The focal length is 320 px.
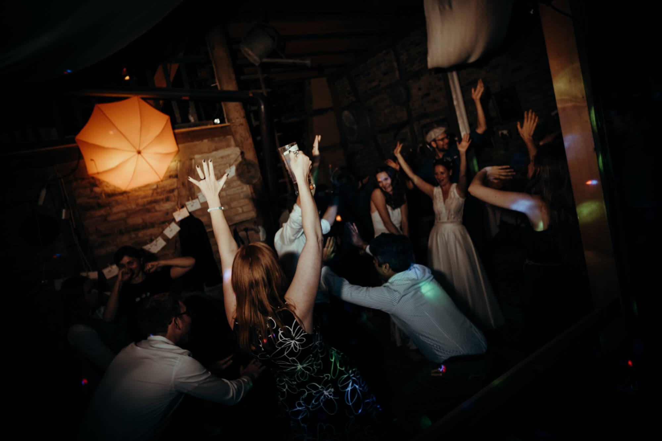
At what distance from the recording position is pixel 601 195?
209 cm

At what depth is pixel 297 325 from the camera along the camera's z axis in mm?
1517

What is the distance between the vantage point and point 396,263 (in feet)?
6.97

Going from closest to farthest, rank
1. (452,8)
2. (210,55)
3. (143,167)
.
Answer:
(452,8) < (143,167) < (210,55)

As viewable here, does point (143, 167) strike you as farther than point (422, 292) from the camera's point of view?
Yes

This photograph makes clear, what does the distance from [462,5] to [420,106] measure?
2.65 metres

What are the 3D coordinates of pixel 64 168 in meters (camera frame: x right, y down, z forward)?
(-3.28, -0.64, 4.00)

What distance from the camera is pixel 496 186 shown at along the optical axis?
3473 mm

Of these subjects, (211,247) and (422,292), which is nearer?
(422,292)

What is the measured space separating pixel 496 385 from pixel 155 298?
1954mm

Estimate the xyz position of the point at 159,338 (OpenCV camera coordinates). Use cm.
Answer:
(-103, 71, 194)

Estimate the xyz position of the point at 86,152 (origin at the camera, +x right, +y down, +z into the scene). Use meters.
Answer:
(-2.67, -0.74, 3.54)

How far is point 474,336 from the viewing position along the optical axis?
2.05 metres

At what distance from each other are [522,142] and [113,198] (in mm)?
5483

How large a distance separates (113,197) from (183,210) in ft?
2.81

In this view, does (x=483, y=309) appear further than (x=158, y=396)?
Yes

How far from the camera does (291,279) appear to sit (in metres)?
2.55

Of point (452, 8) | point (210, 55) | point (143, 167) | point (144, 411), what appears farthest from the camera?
point (210, 55)

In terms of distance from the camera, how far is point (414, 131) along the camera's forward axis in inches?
235

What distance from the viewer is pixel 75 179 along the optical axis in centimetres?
404

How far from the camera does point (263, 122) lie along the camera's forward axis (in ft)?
14.4

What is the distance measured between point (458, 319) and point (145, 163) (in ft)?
12.0

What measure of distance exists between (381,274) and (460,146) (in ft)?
6.42
